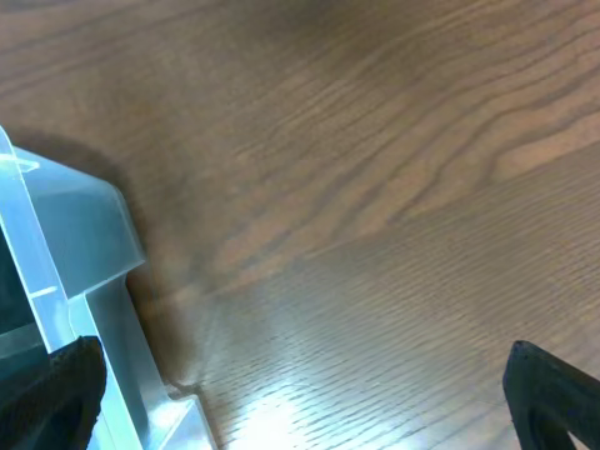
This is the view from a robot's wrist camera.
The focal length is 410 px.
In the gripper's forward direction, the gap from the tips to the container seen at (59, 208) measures 9.9 cm.
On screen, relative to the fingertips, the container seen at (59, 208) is higher.
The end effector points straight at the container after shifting 11.3 cm left and 0.0 cm up.
